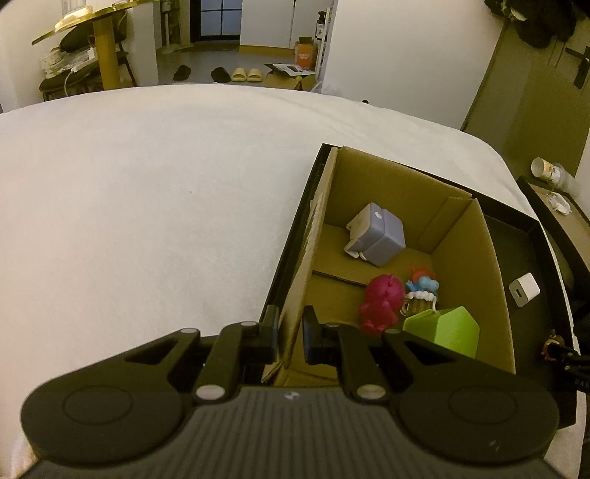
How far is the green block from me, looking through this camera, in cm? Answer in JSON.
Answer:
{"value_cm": 16.8}
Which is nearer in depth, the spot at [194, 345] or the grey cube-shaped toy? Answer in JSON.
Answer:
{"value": "spot at [194, 345]"}
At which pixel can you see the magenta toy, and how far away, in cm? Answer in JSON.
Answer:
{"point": [382, 300], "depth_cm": 21.6}
